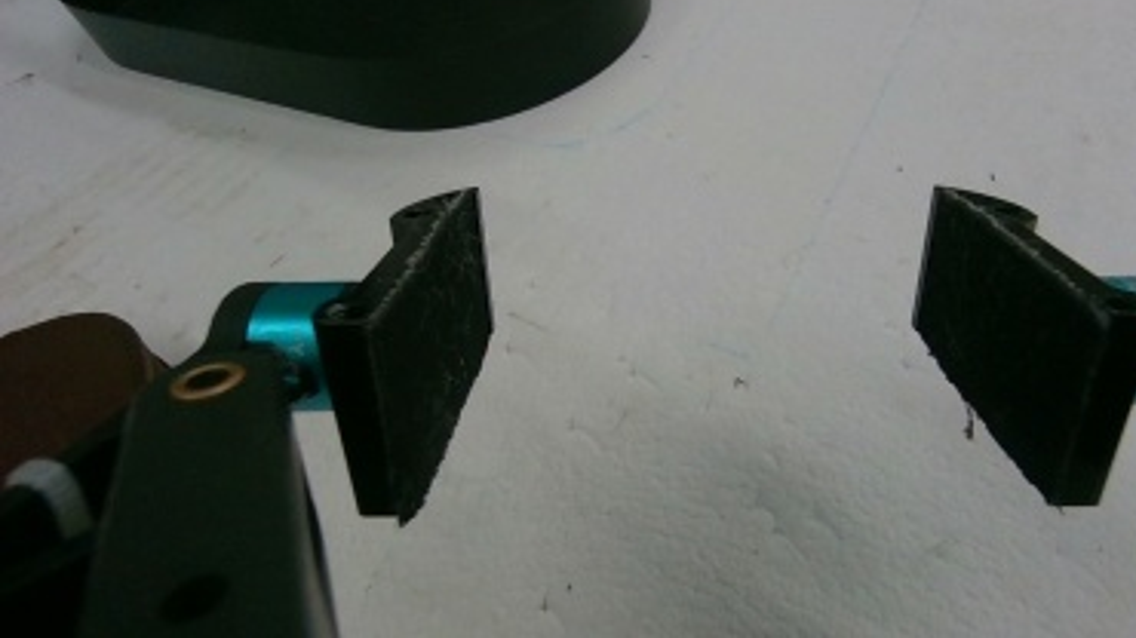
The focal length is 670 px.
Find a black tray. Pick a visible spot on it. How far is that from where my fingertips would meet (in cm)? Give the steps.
Where the fingertips would meet: at (702, 308), depth ≈ 11.2 cm
Black tray: at (412, 16), depth ≈ 30.2 cm
Ahead = object depth - fingertip depth = 30.2 - 11.2 = 19.0 cm
Right of the fingertips ≈ -11.6 cm
Down from the fingertips ≈ -12.1 cm
Distance = √(ahead² + right² + down²) = √(19.0² + (-11.6)² + (-12.1)²) = 25.3 cm
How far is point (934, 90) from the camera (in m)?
0.222
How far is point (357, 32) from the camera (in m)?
0.300
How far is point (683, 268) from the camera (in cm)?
18.4
